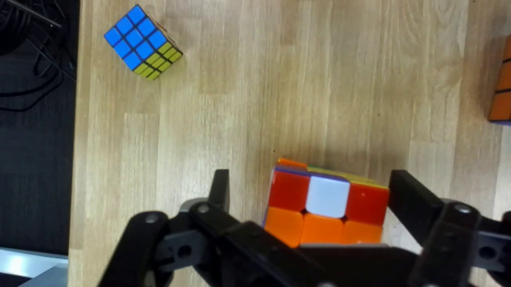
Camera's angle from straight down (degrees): 6°
